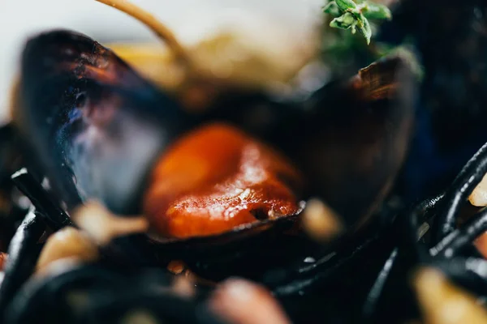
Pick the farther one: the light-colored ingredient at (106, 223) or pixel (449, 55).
It would be pixel (449, 55).
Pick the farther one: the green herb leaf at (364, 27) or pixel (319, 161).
It would be pixel (319, 161).
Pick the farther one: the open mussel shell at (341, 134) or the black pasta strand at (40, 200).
It would be the open mussel shell.
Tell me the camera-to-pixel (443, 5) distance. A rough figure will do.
Looks like 12 cm.
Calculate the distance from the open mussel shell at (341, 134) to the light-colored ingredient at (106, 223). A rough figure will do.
About 5 cm apart.
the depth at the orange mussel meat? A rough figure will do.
Close to 11 cm.
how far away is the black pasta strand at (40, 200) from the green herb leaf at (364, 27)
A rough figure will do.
Roughly 6 cm in a straight line.
